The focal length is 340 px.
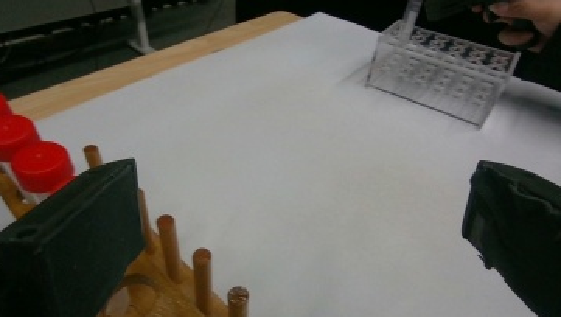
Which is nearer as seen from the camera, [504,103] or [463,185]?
[463,185]

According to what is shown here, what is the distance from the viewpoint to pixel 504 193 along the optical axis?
0.245 ft

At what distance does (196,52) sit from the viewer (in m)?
0.551

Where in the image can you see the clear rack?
[443,70]

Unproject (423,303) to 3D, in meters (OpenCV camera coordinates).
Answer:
(0.101, 0.103, 0.240)

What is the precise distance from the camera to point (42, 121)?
350 mm

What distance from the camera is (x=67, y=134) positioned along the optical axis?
33.8 cm

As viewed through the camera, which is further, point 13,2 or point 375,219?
point 13,2

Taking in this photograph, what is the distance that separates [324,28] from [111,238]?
0.616m

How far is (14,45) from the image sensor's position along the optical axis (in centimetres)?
170.6

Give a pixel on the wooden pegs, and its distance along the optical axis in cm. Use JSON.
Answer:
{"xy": [199, 274], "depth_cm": 17.1}

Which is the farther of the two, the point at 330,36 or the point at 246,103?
the point at 330,36

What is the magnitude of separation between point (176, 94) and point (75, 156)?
142mm

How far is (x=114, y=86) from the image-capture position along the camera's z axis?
1.481 feet

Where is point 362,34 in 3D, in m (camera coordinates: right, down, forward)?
(0.149, -0.224, 0.615)

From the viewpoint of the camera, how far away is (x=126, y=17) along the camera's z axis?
2072 millimetres

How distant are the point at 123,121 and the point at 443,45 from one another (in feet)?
1.312

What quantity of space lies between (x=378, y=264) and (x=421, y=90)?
26.4 cm

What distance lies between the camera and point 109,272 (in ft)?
0.239
